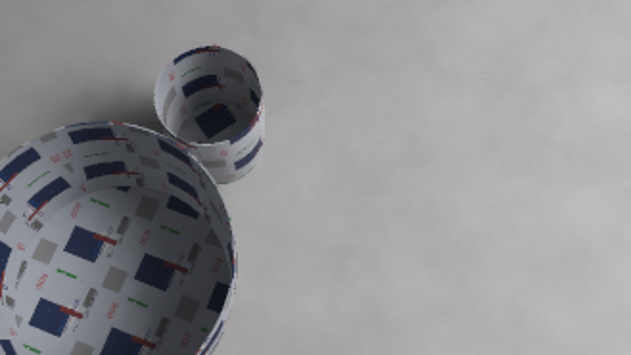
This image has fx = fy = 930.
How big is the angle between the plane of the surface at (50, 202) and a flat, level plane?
Approximately 81°
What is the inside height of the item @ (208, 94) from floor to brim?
Approximately 113 mm
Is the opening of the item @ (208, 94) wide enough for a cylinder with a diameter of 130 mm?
No
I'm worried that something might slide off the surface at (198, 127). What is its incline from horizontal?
Approximately 1°
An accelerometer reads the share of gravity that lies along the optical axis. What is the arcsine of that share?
Approximately 72°
